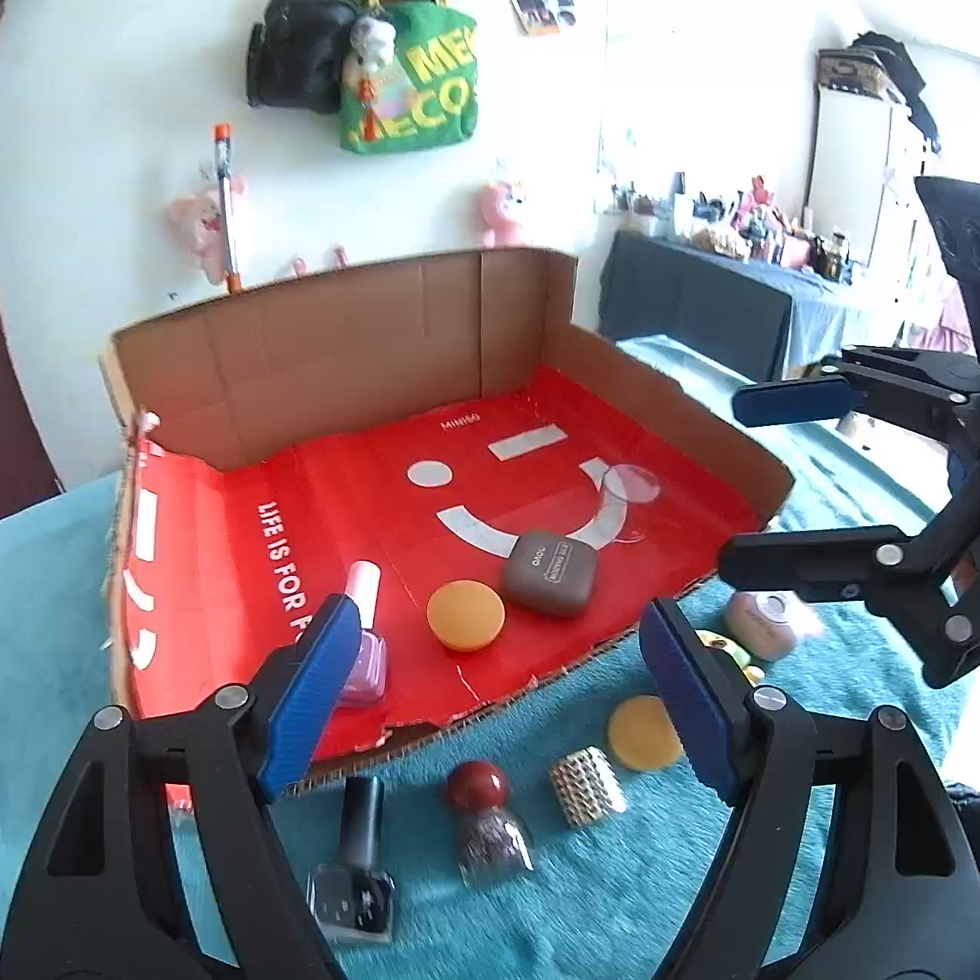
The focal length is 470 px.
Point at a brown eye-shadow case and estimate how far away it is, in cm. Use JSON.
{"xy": [549, 575], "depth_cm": 23.7}
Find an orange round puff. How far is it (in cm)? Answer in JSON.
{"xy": [466, 615], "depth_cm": 21.6}
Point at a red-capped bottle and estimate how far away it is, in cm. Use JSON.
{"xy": [487, 819], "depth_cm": 14.0}
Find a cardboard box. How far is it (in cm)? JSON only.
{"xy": [366, 340], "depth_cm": 32.7}
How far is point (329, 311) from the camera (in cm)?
29.8
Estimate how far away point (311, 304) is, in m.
0.288
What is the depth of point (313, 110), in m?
0.716
